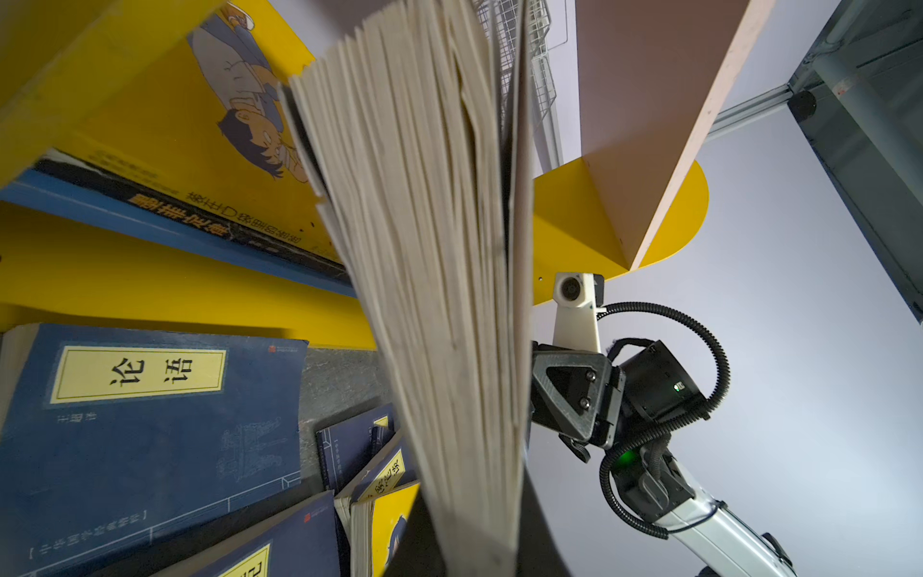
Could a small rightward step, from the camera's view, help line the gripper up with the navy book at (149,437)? no
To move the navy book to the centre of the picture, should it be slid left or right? right
